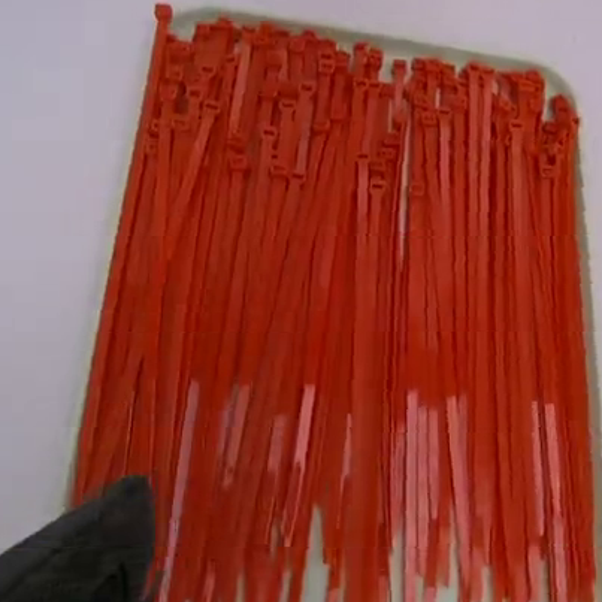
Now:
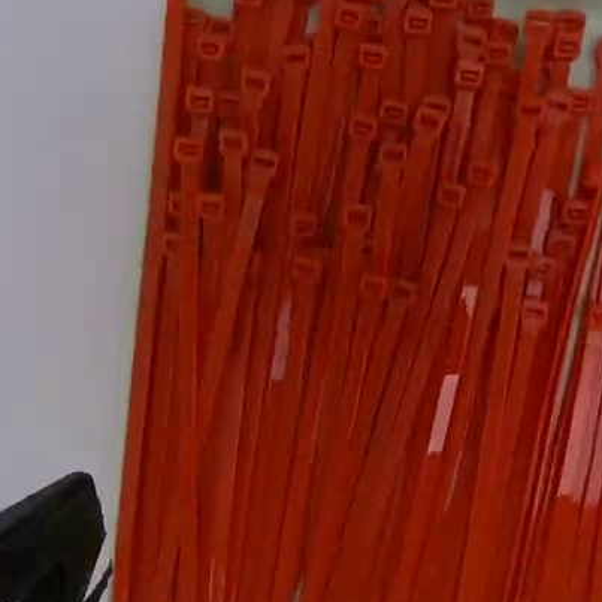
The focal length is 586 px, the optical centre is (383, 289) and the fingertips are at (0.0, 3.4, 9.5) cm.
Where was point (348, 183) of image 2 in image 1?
[262, 118]
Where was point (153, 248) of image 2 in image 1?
[139, 148]
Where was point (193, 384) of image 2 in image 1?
[163, 215]
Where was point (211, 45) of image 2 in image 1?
[181, 48]
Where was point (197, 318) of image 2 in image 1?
[168, 181]
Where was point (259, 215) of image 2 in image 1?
[208, 135]
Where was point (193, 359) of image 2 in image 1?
[164, 201]
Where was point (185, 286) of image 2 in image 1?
[161, 163]
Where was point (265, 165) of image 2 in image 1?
[212, 108]
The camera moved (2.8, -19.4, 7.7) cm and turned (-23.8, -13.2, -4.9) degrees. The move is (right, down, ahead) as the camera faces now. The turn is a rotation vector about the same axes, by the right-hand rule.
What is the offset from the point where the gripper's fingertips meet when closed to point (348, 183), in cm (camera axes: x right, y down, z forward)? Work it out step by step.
Match in image 1: (262, 118)
Lens distortion: small
Corrected for the turn = (262, 118) rotated by (23.8, 13.2, 4.9) degrees = (418, -203)
Shift in y = -203 - 183 = -386 px
Pixels from centre = -203 - 289 = -492 px
Depth = (focal length × move down - pixels from centre × move ahead) / shift = (586 × (-19.4) - (-492) × 7.7) / (-386) = (-11368.4 - (-3788.4)) / (-386) = -7580 / (-386) = 19.6 cm
Right of the camera = (x - centre x) × depth / focal length = (348 - 383) × 19.6 / 586 = -1.2 cm
Down from the camera = (y - centre y) × depth / focal length = (183 - 289) × 19.6 / 586 = -3.5 cm
From the fingertips = (right, down, depth) - fingertips = (-1.2, -3.5, 19.6) - (0.0, 3.4, 9.5) = (-1.2, -6.9, 10.1) cm
Would closing now pinch that exact spot? no
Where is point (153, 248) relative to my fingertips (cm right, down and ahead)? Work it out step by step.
Match in image 1: (139, 148)
Lens distortion: small
Corrected for the turn = (139, 148) rotated by (23.8, 13.2, 4.9) degrees = (278, -155)
Shift in y = -155 - 248 = -403 px
Pixels from centre = -155 - 289 = -444 px
Depth = (focal length × move down - pixels from centre × move ahead) / shift = (586 × (-19.4) - (-444) × 7.7) / (-403) = (-11368.4 - (-3418.8)) / (-403) = -7949.6 / (-403) = 19.7 cm
Right of the camera = (x - centre x) × depth / focal length = (153 - 383) × 19.7 / 586 = -7.7 cm
Down from the camera = (y - centre y) × depth / focal length = (248 - 289) × 19.7 / 586 = -1.4 cm
From the fingertips = (right, down, depth) - fingertips = (-7.7, -1.4, 19.7) - (0.0, 3.4, 9.5) = (-7.7, -4.8, 10.2) cm
Would closing now pinch that exact spot? no
